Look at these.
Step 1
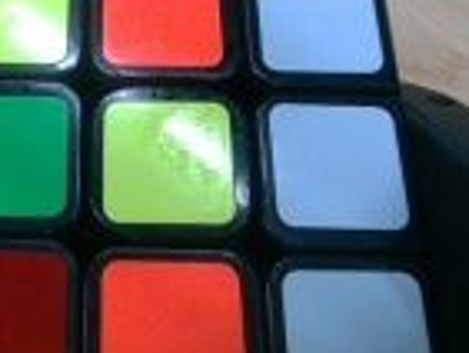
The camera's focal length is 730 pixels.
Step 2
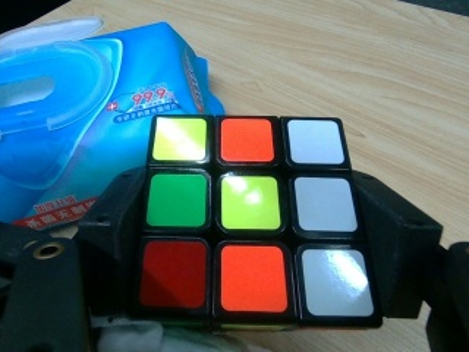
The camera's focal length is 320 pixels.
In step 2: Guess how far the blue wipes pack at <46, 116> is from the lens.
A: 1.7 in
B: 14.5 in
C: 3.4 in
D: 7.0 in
D: 7.0 in
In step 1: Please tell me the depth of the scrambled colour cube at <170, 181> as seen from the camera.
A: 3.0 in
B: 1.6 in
A: 3.0 in
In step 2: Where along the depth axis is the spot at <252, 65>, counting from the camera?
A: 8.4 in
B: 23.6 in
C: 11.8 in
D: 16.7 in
C: 11.8 in
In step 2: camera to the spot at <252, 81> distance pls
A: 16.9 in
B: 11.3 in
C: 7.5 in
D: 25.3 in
B: 11.3 in
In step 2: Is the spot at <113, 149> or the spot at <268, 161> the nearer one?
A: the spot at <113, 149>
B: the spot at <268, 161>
B: the spot at <268, 161>
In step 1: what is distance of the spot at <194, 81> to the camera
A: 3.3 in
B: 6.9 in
A: 3.3 in
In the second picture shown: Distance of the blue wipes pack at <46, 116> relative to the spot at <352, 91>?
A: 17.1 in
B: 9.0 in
B: 9.0 in
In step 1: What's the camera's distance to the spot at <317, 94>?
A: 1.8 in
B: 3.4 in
B: 3.4 in
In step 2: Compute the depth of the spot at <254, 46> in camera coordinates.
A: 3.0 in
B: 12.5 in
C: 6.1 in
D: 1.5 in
B: 12.5 in
